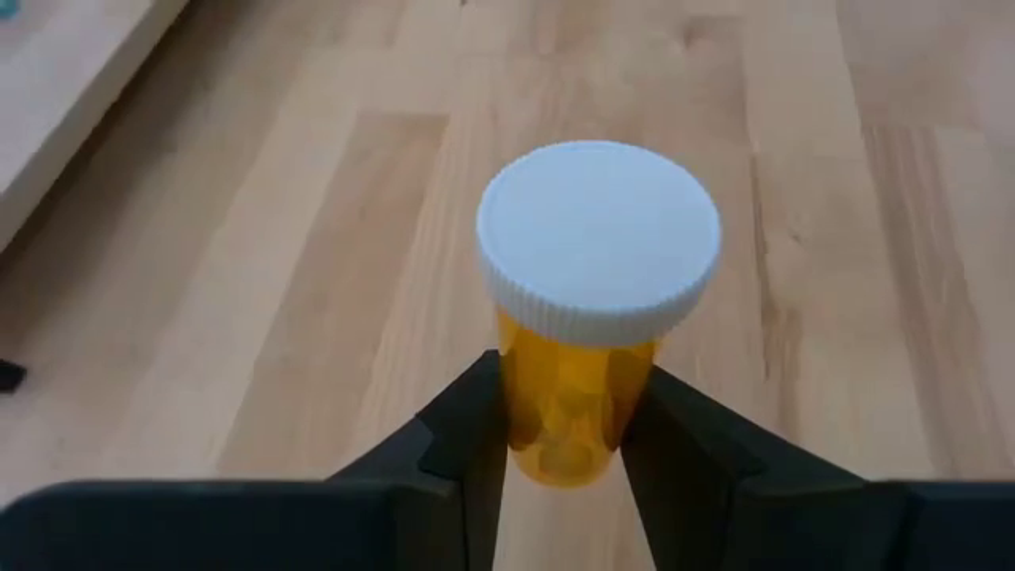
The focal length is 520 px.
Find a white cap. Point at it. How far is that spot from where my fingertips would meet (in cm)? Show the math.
Where the fingertips would meet: at (559, 381), depth: about 11.0 cm
White cap: at (600, 230), depth: about 5.4 cm
Forward = object depth - fingertip depth = 5.4 - 11.0 = -5.6 cm
Right of the fingertips: about -0.1 cm
Down from the fingertips: about -2.6 cm
Distance = sqrt(forward^2 + right^2 + down^2) = sqrt((-5.6)^2 + (-0.1)^2 + (-2.6)^2) = 6.2 cm
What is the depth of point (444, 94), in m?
0.261
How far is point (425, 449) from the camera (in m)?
0.066
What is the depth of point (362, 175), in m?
0.241
